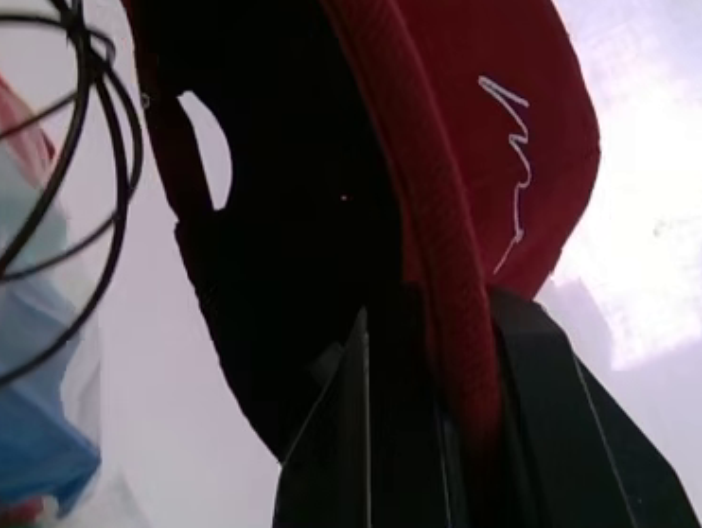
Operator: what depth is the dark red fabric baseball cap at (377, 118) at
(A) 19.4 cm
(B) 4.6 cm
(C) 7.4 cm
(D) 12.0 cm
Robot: C
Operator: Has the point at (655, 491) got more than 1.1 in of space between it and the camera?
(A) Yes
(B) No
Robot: A
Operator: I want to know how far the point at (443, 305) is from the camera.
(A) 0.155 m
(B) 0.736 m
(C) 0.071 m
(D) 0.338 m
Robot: C
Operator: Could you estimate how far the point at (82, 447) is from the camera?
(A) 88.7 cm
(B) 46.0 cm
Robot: B
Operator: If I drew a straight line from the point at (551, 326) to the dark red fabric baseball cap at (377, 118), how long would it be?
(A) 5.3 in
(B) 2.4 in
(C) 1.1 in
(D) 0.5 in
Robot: C
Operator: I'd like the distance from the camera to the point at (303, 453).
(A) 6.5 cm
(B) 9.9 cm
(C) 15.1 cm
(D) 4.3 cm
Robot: A
